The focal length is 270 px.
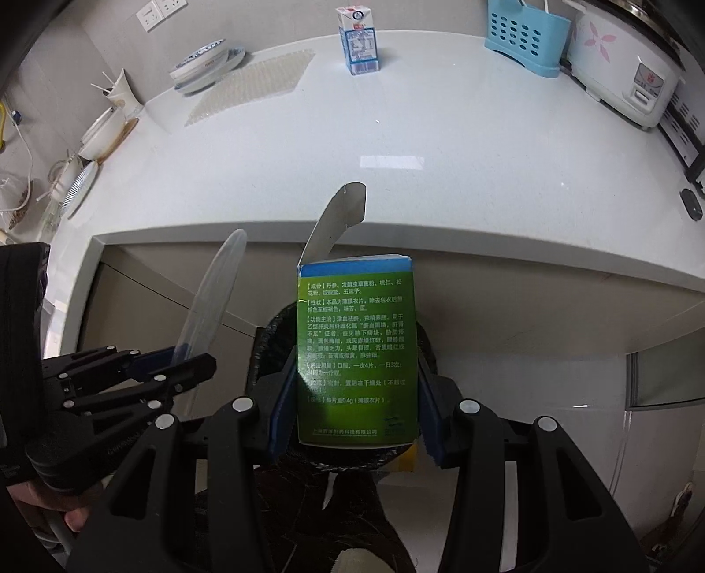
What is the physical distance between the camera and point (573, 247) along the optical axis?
0.18m

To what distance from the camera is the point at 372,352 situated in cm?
9.9

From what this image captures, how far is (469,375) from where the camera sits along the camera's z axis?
889mm

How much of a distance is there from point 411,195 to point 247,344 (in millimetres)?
902

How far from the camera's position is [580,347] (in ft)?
2.10

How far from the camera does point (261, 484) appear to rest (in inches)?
13.44

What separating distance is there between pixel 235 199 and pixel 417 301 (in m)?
0.30

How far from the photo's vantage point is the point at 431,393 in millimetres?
85

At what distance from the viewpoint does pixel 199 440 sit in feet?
0.20

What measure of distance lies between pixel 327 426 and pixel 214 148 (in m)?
0.36

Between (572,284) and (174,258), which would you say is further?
(174,258)

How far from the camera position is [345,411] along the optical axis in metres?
0.10

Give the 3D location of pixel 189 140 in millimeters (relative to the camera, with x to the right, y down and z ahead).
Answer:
(-266, -231, 319)

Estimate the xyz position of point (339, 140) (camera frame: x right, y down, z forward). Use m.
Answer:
(-0.020, -0.151, 0.250)

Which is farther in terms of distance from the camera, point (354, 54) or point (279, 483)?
point (279, 483)

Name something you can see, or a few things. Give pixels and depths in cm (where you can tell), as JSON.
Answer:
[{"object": "green medicine box", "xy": [356, 347], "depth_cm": 10.0}, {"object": "blue utensil basket", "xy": [524, 39]}, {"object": "milk carton", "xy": [359, 39]}, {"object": "rice cooker", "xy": [625, 71]}, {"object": "white counter", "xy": [396, 132], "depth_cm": 24.4}]

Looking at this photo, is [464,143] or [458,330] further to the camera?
[458,330]

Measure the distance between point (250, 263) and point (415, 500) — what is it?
96.3 centimetres
